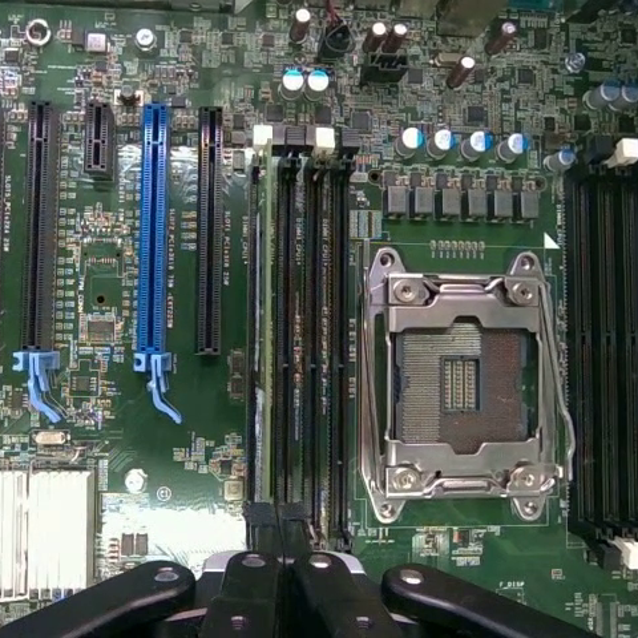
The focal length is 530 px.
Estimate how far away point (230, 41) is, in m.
0.201
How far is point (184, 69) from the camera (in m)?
0.200
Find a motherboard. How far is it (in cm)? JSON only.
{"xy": [185, 271], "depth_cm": 19.6}
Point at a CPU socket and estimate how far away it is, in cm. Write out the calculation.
Pixel: (461, 408)
Edges: (466, 275), (466, 496)
Size in pixels = 496 − 275 = 221 px
Actual size ≈ 8.3 cm
Depth = focal length × actual size ÷ size in pixels = 530 × 8.3 ÷ 221 = 19.9 cm
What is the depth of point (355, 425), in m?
0.196
